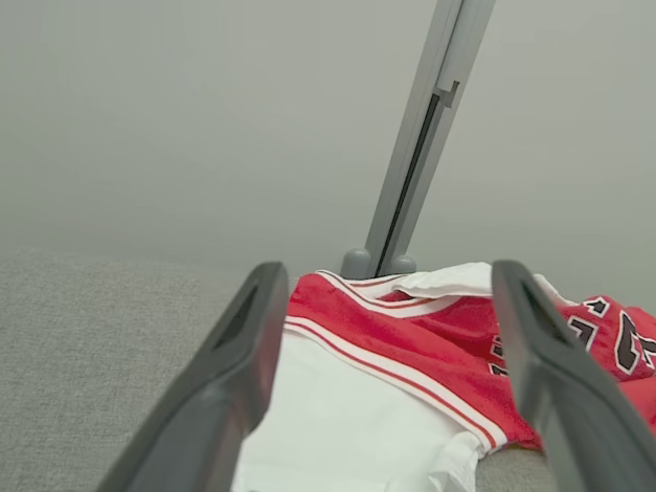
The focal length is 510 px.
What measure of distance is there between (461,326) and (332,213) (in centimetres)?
40.6

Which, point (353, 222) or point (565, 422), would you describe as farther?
point (353, 222)

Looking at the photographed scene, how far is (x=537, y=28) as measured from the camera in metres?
0.625

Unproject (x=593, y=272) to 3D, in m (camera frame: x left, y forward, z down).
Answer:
(-0.455, 0.831, 0.047)

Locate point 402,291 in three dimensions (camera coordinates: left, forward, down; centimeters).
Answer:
(-5.8, 39.4, 3.5)

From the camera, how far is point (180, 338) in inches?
12.27

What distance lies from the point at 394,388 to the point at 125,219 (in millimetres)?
521

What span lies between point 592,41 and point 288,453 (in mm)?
654

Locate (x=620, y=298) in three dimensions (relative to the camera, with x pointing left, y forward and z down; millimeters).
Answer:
(-529, 868, 97)

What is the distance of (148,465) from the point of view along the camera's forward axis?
6.6cm

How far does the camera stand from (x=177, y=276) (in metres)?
0.382

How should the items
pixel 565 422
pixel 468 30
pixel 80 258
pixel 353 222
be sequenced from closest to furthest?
pixel 565 422, pixel 80 258, pixel 468 30, pixel 353 222

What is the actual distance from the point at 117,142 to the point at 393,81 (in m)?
0.343

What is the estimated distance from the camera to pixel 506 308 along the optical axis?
0.296ft

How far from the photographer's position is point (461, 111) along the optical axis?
67.1cm

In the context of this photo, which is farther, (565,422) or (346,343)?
(346,343)

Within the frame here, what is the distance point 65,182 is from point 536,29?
2.025 ft

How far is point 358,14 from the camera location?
1.973ft

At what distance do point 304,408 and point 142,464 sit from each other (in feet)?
0.690

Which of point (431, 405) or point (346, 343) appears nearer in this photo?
point (431, 405)

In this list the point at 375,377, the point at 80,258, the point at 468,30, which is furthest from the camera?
the point at 468,30

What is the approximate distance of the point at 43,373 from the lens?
26.9cm

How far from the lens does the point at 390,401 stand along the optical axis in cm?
28.2
